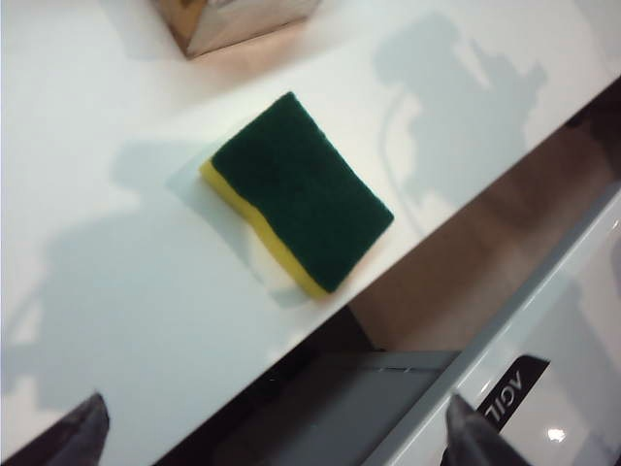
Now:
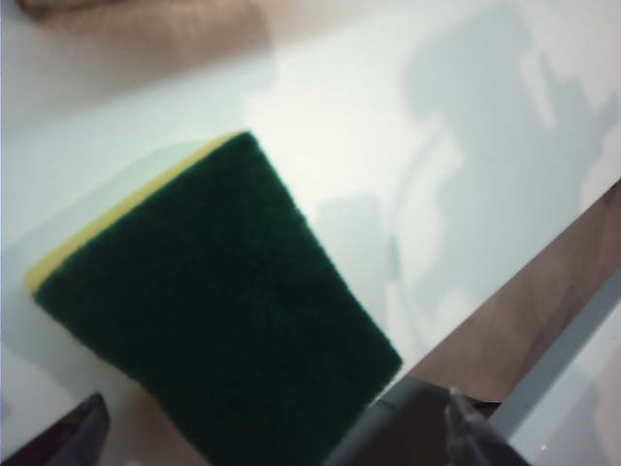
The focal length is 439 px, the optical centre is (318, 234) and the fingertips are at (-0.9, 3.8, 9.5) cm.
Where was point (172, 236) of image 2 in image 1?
[262, 139]
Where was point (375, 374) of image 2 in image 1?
[379, 222]
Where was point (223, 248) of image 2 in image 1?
[285, 145]
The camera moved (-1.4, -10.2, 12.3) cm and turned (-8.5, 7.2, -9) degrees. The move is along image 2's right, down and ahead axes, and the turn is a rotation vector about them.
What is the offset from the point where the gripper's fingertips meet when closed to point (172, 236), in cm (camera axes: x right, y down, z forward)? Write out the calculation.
In image 1: (262, 139)
Lens distortion: small
With the camera's turn undone = (262, 139) rotated by (8.5, -7.2, 9) degrees = (223, 52)
Parallax in y = 52 − 236 = -184 px
Pixels from centre = 52 − 234 = -182 px
Depth = (focal length × move down − pixels from centre × move ahead) / parallax = (439 × (-10.2) − (-182) × 12.3) / (-184) = (-4477.8 − (-2238.6)) / (-184) = -2239.2 / (-184) = 12.2 cm
Right of the camera = (x − centre x) × depth / focal length = (172 − 318) × 12.2 / 439 = -4.1 cm
Down from the camera = (y − centre y) × depth / focal length = (236 − 234) × 12.2 / 439 = 0.1 cm
Offset = (right, down, depth) − fingertips = (-4.1, 0.1, 12.2) − (-0.9, 3.8, 9.5) = (-3.2, -3.7, 2.7) cm
Would the fingertips close on that exact spot? no
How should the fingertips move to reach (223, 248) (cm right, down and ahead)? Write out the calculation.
In image 1: (285, 145)
Lens distortion: small
With the camera's turn undone = (285, 145) rotated by (8.5, -7.2, 9) degrees = (247, 64)
Parallax in y = 64 − 248 = -184 px
Pixels from centre = 64 − 234 = -170 px
Depth = (focal length × move down − pixels from centre × move ahead) / parallax = (439 × (-10.2) − (-170) × 12.3) / (-184) = (-4477.8 − (-2091)) / (-184) = -2386.8 / (-184) = 13.0 cm
Right of the camera = (x − centre x) × depth / focal length = (223 − 318) × 13.0 / 439 = -2.8 cm
Down from the camera = (y − centre y) × depth / focal length = (248 − 234) × 13.0 / 439 = 0.4 cm
Offset = (right, down, depth) − fingertips = (-2.8, 0.4, 13.0) − (-0.9, 3.8, 9.5) = (-1.9, -3.4, 3.5) cm
Would the fingertips close on that exact spot? no
